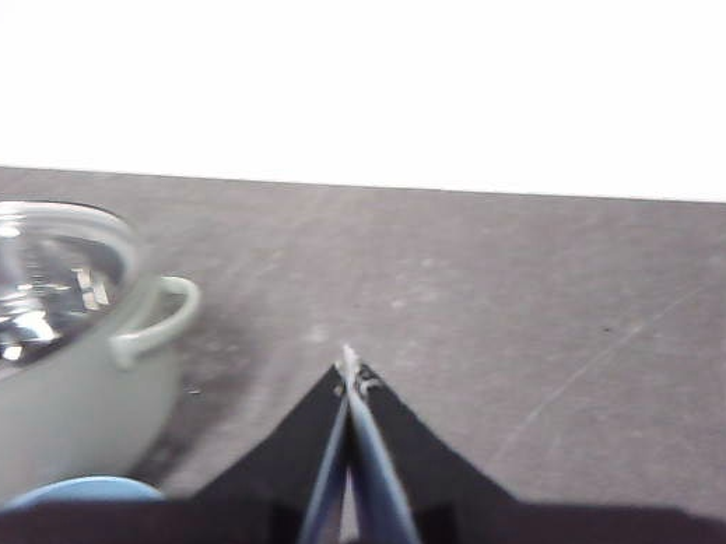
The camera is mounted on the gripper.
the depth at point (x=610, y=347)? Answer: approximately 52.8 cm
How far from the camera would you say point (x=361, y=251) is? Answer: approximately 68.3 cm
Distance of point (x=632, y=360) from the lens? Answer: approximately 51.2 cm
